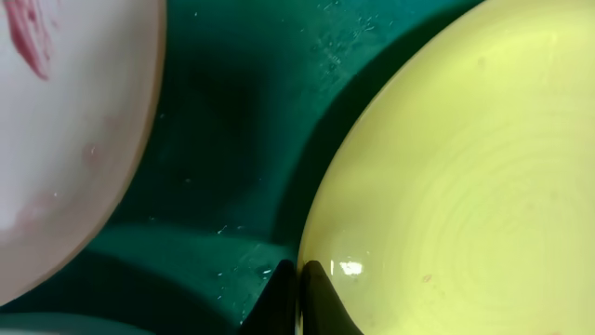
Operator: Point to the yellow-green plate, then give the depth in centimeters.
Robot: (465, 167), 10.3 centimeters
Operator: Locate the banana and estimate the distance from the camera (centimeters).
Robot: I can't spot any banana.
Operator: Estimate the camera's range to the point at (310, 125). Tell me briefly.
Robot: Somewhere near 9.5 centimeters.
